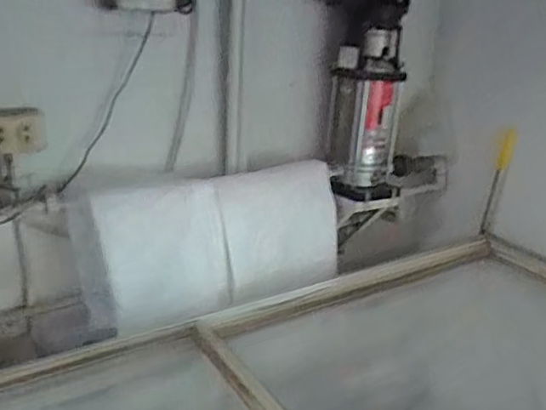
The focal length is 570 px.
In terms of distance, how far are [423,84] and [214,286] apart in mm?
799

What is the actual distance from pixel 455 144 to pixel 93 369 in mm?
1104

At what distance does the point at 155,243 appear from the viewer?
4.051 ft

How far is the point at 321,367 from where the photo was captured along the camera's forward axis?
1313 millimetres

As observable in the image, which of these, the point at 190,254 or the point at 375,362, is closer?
the point at 190,254

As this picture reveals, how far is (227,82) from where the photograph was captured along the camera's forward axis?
1.34 meters

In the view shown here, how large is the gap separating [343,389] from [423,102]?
801mm

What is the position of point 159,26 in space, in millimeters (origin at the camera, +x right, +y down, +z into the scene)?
(-218, -342, 1098)

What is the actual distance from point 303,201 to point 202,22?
1.502ft

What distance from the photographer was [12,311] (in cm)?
121.0

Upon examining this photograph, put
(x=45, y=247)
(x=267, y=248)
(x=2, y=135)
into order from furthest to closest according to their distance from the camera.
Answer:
(x=267, y=248)
(x=45, y=247)
(x=2, y=135)

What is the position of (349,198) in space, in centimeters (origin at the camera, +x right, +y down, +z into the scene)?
(19.2, -1.6, 143.0)

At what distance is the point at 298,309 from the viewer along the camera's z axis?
125.1cm

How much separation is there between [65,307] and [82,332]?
0.220 ft

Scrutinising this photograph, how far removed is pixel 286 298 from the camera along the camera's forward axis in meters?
1.26

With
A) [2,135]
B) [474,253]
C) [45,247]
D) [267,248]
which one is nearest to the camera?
[2,135]

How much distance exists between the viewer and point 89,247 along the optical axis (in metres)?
1.18

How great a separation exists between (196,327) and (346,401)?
504mm

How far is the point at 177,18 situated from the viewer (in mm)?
1146

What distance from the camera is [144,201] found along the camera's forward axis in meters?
1.19

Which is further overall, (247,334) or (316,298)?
(316,298)

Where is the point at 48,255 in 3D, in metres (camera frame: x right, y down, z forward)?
(-0.465, 0.105, 1.188)
